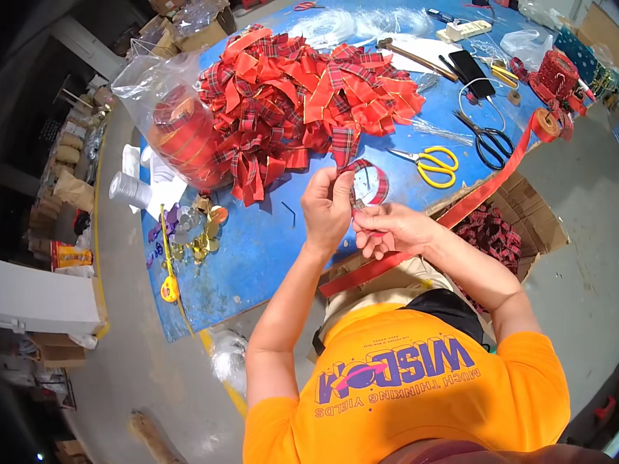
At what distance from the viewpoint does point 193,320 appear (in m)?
0.555

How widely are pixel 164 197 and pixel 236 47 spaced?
0.528m

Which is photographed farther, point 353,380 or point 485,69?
point 485,69

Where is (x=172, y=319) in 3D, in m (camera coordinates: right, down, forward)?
(-0.404, 0.254, 0.581)

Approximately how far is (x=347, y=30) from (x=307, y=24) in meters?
0.172

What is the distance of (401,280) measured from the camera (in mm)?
509

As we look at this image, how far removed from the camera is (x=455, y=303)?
0.438 meters

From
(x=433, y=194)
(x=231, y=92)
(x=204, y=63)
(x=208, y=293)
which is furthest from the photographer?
(x=204, y=63)

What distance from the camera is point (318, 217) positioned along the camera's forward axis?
0.314 metres

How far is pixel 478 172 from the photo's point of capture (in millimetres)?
444

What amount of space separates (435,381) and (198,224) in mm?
627

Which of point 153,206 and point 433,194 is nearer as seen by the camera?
point 433,194

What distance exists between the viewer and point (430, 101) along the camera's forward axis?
1.631 feet

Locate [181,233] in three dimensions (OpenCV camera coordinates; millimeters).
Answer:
(-369, 5, 617)

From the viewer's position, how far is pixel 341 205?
31.8cm

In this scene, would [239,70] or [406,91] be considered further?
[406,91]

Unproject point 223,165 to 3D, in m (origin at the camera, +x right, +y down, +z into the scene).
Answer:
(-0.218, -0.165, 0.557)

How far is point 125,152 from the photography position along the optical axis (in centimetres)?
92.9

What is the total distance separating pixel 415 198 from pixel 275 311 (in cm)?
36.2

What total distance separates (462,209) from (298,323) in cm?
48.1

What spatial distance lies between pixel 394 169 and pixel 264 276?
379 mm

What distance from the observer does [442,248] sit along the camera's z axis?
31.3 centimetres

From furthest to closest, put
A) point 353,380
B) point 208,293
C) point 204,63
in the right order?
1. point 204,63
2. point 208,293
3. point 353,380
